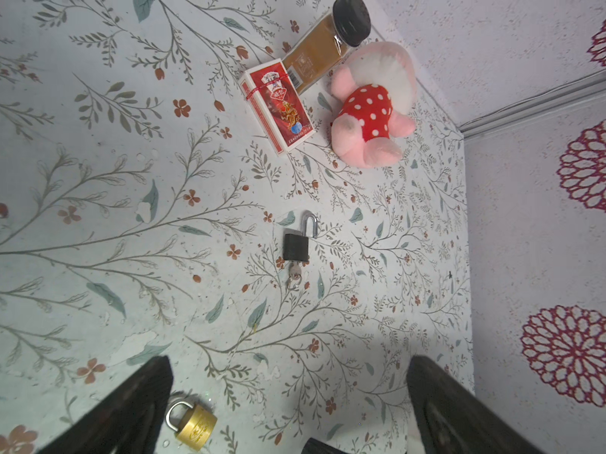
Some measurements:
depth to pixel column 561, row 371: 55cm
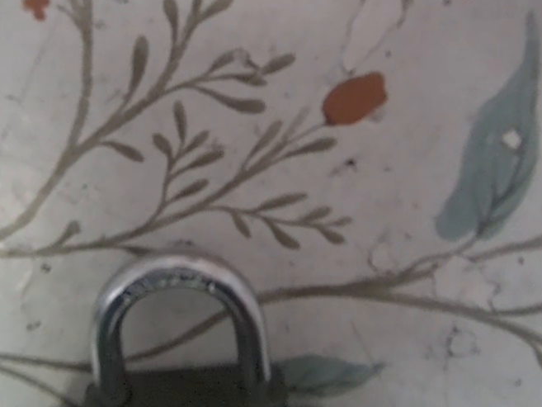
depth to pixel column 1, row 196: 8cm
